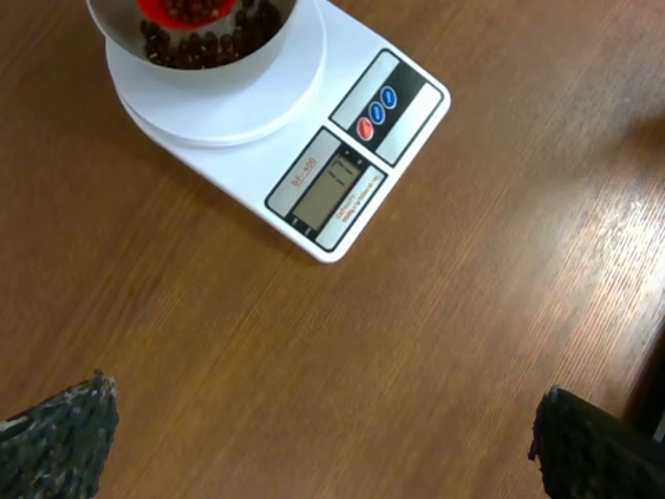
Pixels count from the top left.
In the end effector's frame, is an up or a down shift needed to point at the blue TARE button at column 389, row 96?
In the gripper's frame, pointing straight at the blue TARE button at column 389, row 96 requires the gripper to move up.
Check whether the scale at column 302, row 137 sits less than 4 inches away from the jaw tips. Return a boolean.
False
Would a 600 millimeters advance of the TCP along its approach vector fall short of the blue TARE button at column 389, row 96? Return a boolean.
False
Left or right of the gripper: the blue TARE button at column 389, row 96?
Aligning the TCP with the blue TARE button at column 389, row 96 requires a shift to the right.
